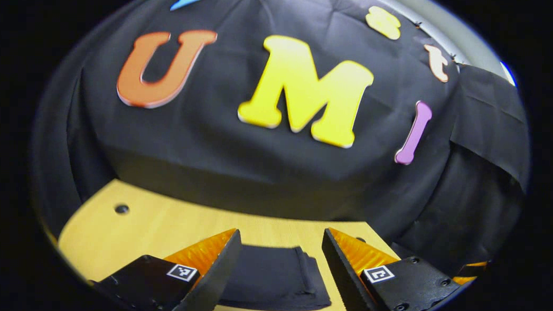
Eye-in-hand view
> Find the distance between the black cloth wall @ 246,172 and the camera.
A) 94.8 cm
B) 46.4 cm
B) 46.4 cm
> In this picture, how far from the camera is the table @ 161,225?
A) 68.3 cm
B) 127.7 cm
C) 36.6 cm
C) 36.6 cm
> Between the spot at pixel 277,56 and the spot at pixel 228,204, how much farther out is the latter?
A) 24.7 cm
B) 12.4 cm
B) 12.4 cm
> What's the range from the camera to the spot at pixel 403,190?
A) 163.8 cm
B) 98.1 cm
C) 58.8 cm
C) 58.8 cm
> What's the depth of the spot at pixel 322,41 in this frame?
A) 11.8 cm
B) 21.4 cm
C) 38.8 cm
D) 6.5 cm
C) 38.8 cm
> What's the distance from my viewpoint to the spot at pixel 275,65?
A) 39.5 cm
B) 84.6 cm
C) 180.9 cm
A) 39.5 cm
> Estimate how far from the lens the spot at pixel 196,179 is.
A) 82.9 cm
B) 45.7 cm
B) 45.7 cm
